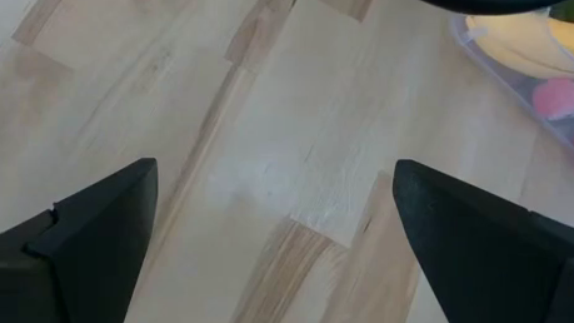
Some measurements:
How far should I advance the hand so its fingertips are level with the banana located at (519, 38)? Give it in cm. In the gripper's forward direction, the gap from the tips to the banana located at (519, 38) measures 13.5 centimeters.
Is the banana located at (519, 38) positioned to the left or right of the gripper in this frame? With respect to the fingers, the banana located at (519, 38) is located on the right.
